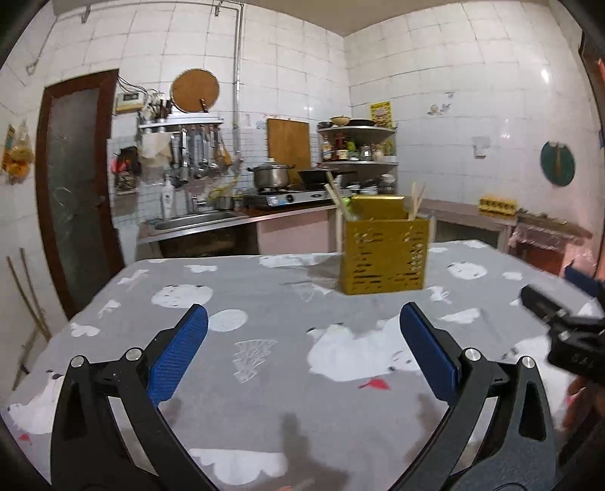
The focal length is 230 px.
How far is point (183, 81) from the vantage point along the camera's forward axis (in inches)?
46.77

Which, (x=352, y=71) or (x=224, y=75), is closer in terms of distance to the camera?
(x=224, y=75)

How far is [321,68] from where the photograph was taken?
1.894 m

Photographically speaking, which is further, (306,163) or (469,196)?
(306,163)

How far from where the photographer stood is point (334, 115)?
211.2 centimetres

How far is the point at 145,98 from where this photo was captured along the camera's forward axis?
106.0 cm

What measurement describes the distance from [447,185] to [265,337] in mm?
1954

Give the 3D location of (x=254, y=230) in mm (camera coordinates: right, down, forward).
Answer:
(-255, -53, 1222)

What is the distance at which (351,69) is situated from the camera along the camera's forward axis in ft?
6.781

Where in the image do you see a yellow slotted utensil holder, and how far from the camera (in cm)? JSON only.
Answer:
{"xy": [384, 255], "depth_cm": 37.3}

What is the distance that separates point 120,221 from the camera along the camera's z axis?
117.8cm

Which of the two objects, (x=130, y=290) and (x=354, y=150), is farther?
(x=354, y=150)

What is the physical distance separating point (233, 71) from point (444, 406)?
2.048 m

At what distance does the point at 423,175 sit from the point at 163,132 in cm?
203.8

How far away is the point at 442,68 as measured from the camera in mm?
1328

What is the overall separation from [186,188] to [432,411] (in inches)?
63.54

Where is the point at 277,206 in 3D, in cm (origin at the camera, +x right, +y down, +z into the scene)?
(-14.1, -19.5, 130.6)

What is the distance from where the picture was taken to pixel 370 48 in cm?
178.2
